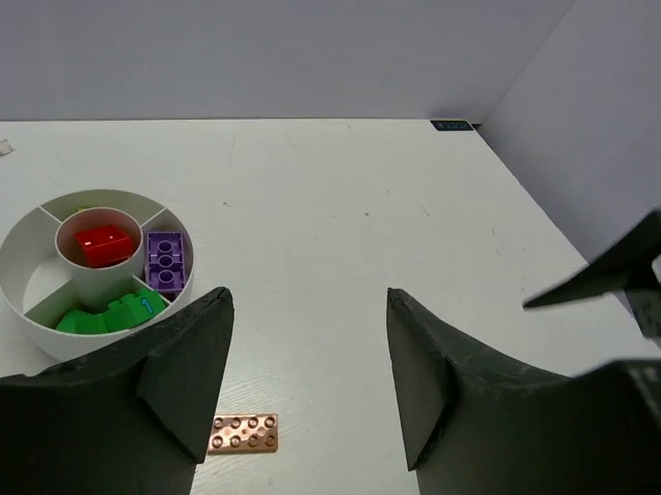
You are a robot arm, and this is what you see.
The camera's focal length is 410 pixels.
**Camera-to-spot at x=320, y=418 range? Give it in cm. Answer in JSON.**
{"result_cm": 41.1}

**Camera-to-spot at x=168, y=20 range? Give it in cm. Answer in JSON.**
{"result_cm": 48.1}

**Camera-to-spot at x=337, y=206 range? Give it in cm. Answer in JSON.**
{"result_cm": 59.6}

